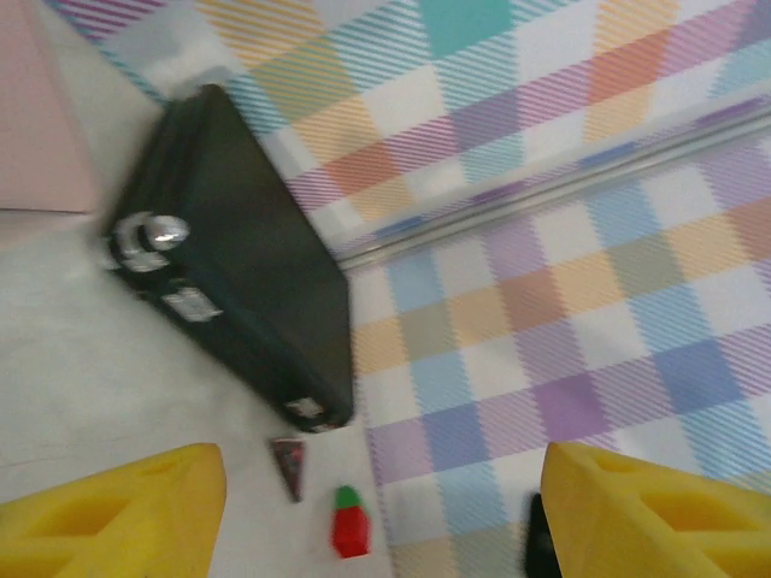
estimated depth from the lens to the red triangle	45.3 centimeters
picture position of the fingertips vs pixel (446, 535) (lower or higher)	higher
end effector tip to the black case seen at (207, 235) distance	26.3 centimeters
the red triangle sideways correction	8.8 centimeters left
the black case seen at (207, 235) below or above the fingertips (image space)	above
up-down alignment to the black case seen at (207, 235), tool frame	3.4 centimeters down
